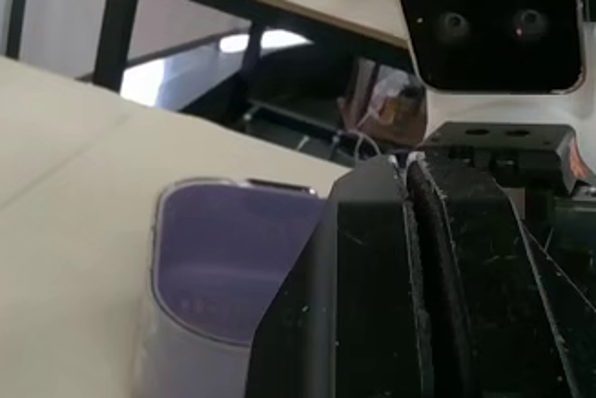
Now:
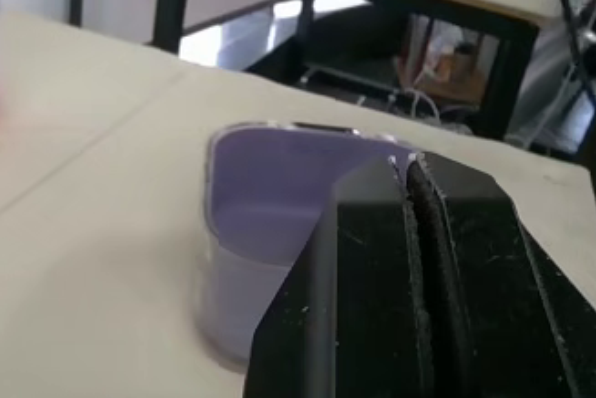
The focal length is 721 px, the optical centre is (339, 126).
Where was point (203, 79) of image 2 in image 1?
[149, 122]
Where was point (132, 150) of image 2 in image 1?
[70, 199]
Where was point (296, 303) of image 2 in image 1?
on the gripper
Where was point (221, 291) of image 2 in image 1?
[166, 368]
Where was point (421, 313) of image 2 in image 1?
on the gripper
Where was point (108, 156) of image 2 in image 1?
[44, 204]
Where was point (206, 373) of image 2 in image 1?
out of view
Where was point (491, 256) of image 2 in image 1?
on the gripper
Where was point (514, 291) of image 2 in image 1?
on the gripper
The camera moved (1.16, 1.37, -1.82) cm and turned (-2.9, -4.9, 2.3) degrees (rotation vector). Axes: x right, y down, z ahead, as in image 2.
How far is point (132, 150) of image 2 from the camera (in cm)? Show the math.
Same point in image 1: (70, 199)
Lens distortion: small
Corrected for the turn = (70, 199) rotated by (2.9, 4.9, -2.3) degrees = (141, 170)
Disparity in y = 170 - 150 = 20 px
Pixels from centre = 170 - 126 = 44 px
Depth = (focal length * move down - pixels from centre * move ahead) / disparity = (721 * 1.37 - 44 * (-1.82)) / 20 = (987.77 - (-80.08)) / 20 = 1067.85 / 20 = 53.4 cm
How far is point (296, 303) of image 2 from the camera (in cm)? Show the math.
Same point in image 1: it moves with the camera, so can't triangulate
Depth by eye ~ 6.8 cm
